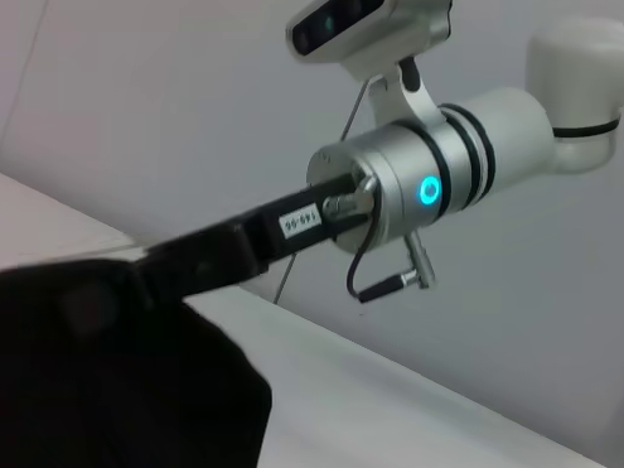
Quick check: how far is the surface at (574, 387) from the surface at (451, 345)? My estimate is 13.5 cm.
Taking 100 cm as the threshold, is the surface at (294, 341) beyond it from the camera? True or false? False
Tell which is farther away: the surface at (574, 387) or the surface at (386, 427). The surface at (574, 387) is deeper.
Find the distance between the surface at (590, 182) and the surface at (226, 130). The distance is about 39.6 cm.
